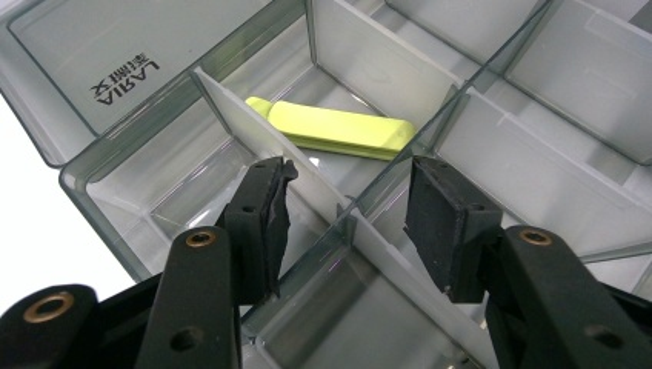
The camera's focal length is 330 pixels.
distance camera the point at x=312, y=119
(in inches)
~5.0 inches

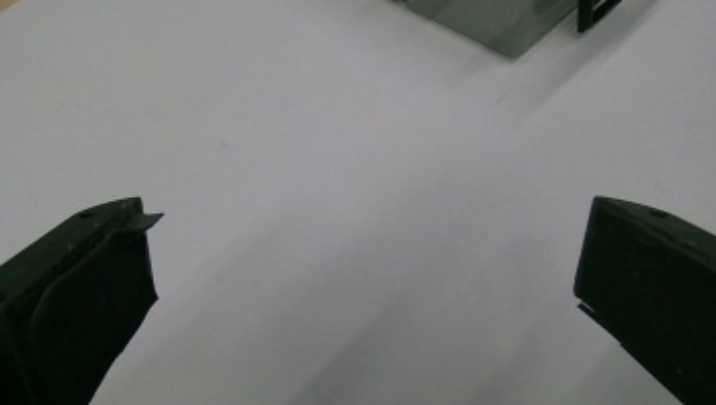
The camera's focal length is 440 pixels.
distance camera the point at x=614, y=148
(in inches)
~6.0 inches

